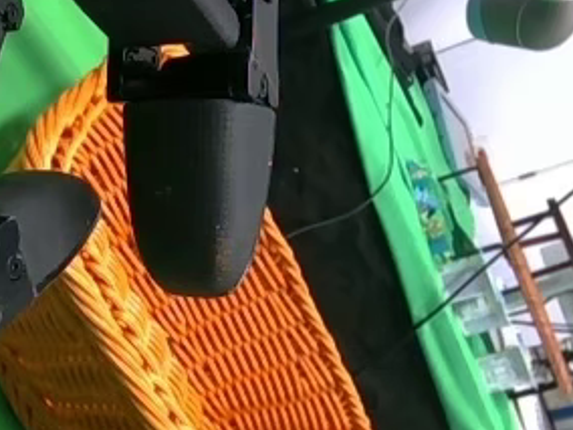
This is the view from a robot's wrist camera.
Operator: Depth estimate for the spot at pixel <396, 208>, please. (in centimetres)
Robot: 98.4
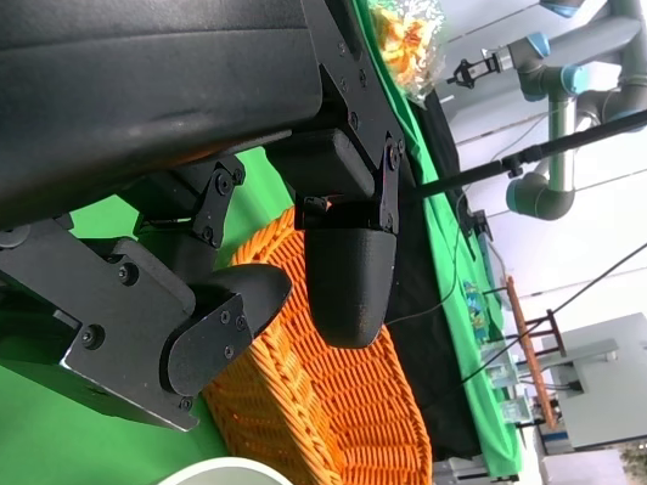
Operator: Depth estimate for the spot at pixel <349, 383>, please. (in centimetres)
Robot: 45.7
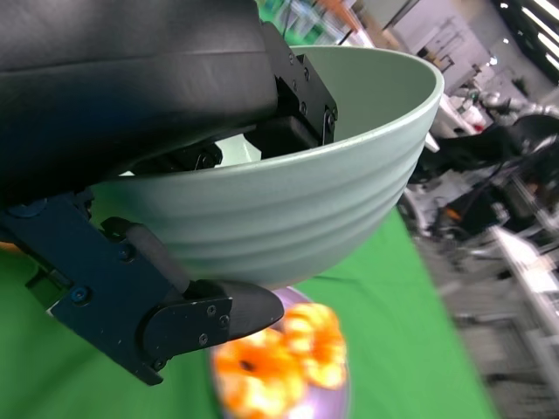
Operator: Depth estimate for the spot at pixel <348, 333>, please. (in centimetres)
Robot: 52.3
